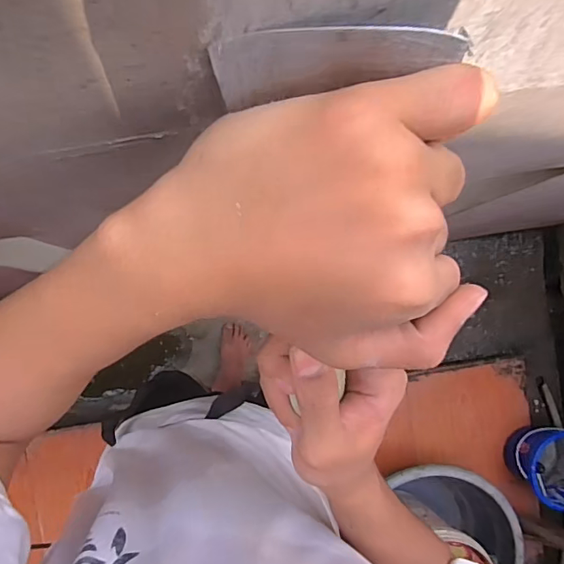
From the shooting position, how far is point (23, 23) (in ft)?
0.422

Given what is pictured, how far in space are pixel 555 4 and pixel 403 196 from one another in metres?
0.080

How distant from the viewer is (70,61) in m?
0.147

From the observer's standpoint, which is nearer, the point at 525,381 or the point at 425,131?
the point at 425,131

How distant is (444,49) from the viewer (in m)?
0.147

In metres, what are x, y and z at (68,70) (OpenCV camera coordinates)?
(-0.063, -0.061, 0.152)

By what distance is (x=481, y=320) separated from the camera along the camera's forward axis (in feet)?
5.536

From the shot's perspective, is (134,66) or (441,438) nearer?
(134,66)

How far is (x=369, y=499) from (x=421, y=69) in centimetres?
25.5

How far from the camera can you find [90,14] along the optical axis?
0.419 ft

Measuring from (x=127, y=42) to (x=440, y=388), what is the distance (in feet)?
5.549

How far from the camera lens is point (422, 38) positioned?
0.478 ft

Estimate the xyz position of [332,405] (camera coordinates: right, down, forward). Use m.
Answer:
(0.025, 0.061, 0.236)

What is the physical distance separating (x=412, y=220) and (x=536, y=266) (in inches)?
68.84

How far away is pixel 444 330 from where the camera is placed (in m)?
0.182

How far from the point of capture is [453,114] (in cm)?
14.5

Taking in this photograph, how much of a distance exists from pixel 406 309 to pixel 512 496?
1.849 meters

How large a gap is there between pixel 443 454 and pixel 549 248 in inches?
30.11

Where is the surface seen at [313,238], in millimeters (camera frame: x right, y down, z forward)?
(9, -12, 152)

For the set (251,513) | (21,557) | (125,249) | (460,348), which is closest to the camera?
(125,249)

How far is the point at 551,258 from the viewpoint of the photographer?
5.482 feet

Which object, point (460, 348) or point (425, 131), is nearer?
point (425, 131)

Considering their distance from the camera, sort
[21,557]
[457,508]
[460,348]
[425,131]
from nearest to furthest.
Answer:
[425,131] < [21,557] < [457,508] < [460,348]
